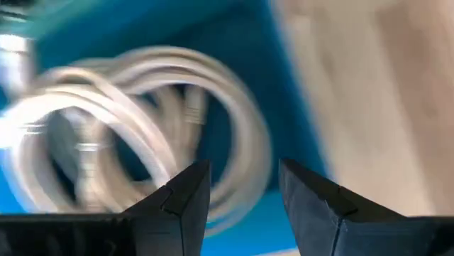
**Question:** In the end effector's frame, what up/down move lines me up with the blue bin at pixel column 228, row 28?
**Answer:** up: 2.7 inches

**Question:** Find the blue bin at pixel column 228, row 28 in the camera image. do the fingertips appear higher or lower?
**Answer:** lower

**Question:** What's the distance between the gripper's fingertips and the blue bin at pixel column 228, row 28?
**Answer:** approx. 5.0 inches

